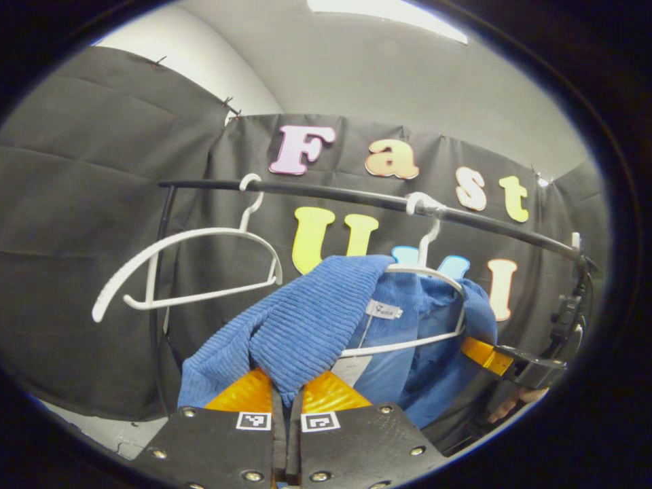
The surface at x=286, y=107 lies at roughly 2.62m from the camera.
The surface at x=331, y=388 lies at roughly 0.09m from the camera.
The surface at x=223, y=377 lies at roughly 0.10m from the camera.
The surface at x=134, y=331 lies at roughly 0.56m from the camera.
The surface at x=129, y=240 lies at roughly 0.58m from the camera.
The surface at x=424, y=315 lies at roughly 0.26m from the camera.
